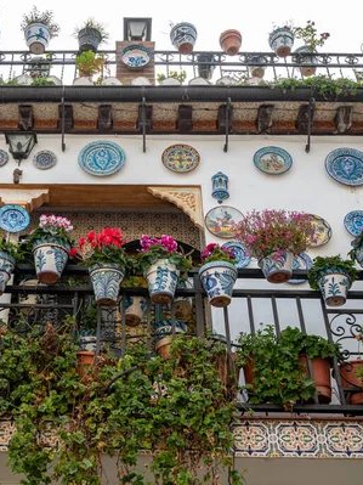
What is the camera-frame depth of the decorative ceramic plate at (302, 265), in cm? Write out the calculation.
Edge pixels: (304, 252), (296, 285)
True size parallel to the image plane ≈ 40.0 cm
Size in pixels = √((304 - 296)² + (285 - 252)²) = 34 px
Focal length ≈ 670 px
Depth = focal length × true size / size in pixels = 670 × 40.0 / 34 = 788.2 cm
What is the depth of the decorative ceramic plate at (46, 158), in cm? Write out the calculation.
Edge pixels: (32, 159), (57, 159)
True size parallel to the image plane ≈ 33.7 cm
Size in pixels = 57 - 32 = 25 px
Depth = focal length × true size / size in pixels = 670 × 33.7 / 25 = 903.2 cm
